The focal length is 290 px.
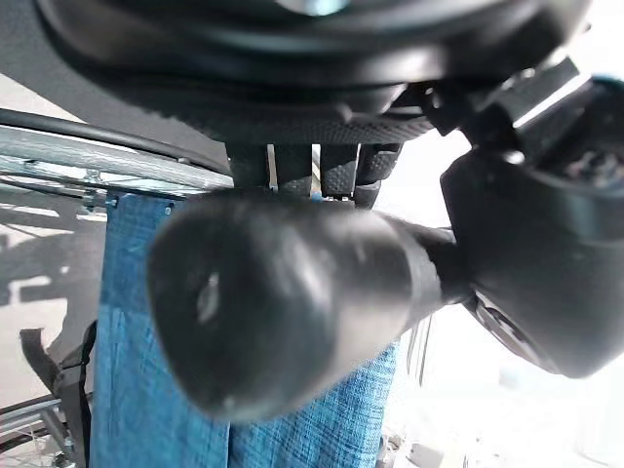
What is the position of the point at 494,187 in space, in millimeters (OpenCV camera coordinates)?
(35, -12, 61)

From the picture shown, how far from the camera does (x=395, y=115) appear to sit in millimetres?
67

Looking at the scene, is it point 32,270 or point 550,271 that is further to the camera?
point 32,270

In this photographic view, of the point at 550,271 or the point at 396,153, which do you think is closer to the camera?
the point at 550,271

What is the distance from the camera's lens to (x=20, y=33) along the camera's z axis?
13.7 cm

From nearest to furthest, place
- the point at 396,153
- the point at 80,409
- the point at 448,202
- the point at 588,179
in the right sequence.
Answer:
the point at 588,179 → the point at 448,202 → the point at 396,153 → the point at 80,409

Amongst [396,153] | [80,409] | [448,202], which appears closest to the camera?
[448,202]

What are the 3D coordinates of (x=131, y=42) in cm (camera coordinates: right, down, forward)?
(-3.0, -3.1, 4.6)

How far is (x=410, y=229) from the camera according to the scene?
8.1cm

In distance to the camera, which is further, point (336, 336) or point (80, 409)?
point (80, 409)

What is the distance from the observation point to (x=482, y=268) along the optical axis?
71 mm

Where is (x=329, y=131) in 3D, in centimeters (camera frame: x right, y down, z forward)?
(0.1, -2.7, 7.2)

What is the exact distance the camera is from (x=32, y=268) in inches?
25.51

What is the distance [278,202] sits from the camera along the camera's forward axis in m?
0.065

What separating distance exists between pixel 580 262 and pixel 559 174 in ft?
0.059

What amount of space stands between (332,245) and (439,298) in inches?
1.41

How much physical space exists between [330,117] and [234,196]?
0.027m

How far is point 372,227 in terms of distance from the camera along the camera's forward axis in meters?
0.071

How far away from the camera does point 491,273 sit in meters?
0.069

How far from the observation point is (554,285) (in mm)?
61

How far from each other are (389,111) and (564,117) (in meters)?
0.032

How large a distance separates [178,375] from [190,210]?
35 millimetres

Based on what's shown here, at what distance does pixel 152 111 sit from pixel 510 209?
76 mm
